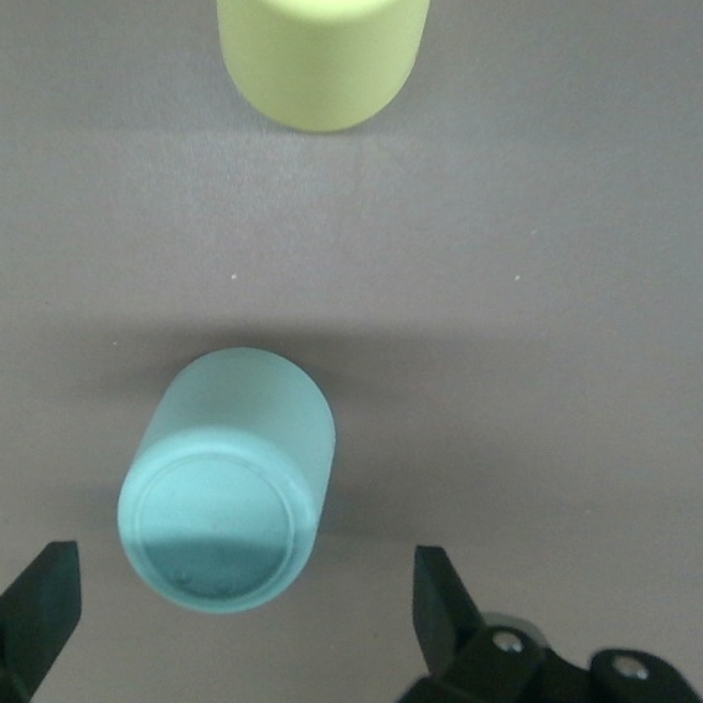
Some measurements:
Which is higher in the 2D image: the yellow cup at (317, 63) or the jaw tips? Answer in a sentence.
The yellow cup at (317, 63) is higher in the 2D image.
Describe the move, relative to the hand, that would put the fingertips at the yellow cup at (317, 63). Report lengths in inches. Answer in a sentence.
The hand-frame displacement from the fingertips to the yellow cup at (317, 63) is 0.8 inches to the right, 5.7 inches up and 0.8 inches forward.
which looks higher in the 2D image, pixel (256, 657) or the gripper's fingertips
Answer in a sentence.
The gripper's fingertips are higher in the 2D image.
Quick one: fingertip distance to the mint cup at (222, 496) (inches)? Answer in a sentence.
The gap from the gripper tips to the mint cup at (222, 496) is around 1.0 inches.
